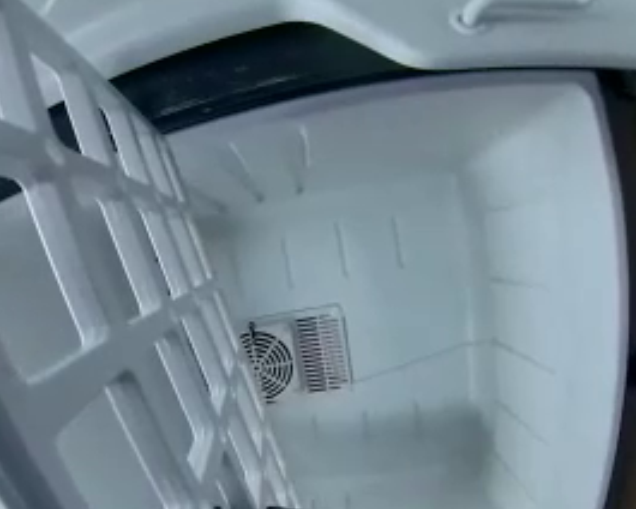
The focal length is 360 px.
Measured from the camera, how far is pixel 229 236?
384 mm

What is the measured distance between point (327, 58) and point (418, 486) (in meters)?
0.43

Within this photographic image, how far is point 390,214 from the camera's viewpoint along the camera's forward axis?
38.4 centimetres

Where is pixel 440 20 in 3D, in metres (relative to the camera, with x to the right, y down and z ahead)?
(0.033, -0.061, 0.090)

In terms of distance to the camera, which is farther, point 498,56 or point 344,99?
point 344,99

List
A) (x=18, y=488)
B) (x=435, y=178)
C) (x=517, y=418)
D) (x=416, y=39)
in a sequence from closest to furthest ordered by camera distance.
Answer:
(x=18, y=488), (x=416, y=39), (x=517, y=418), (x=435, y=178)

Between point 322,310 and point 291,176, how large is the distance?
16.0cm

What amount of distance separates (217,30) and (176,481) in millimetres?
132

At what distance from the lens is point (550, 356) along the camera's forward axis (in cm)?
25.2

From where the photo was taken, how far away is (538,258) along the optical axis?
0.26 m

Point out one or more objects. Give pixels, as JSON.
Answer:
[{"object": "shelf", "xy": [66, 310]}]

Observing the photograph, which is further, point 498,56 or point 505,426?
point 505,426

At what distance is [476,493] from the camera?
0.34 metres

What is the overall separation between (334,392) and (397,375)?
0.07m

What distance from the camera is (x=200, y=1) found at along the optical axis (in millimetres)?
100

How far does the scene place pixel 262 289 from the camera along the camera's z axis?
387 mm

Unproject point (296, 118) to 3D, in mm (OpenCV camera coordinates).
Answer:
(-10, -70, 187)

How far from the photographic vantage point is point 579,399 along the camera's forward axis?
215mm
